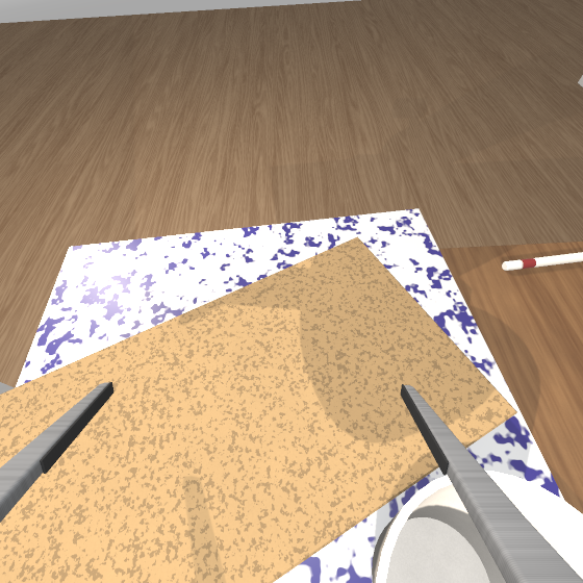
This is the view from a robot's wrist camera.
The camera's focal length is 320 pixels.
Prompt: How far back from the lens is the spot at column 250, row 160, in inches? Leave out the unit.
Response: 73.5

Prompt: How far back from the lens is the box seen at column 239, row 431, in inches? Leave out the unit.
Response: 5.3

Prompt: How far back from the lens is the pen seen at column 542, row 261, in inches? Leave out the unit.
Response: 10.5

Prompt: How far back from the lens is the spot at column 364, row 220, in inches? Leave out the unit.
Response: 12.3

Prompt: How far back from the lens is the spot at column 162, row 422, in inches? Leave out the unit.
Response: 5.4

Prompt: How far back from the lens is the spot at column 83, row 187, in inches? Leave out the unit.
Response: 70.4

